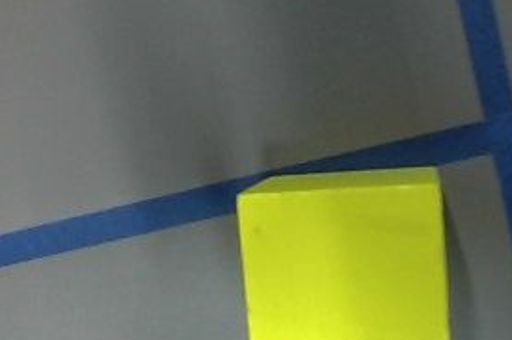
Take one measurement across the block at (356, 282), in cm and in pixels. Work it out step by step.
True size ≈ 4.9 cm
Opposite edges: (246, 289), (445, 277)
Apparent size = √((445 - 246)² + (289 - 277)²) = 199 px
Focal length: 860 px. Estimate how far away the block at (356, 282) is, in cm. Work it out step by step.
Depth = focal length × true size / apparent size = 860 × 4.9 / 199 = 21.2 cm
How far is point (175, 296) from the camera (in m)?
0.264
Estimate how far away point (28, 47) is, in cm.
25.8
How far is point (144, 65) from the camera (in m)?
0.256
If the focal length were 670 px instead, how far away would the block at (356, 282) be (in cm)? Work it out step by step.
Depth = focal length × true size / apparent size = 670 × 4.9 / 199 = 16.5 cm
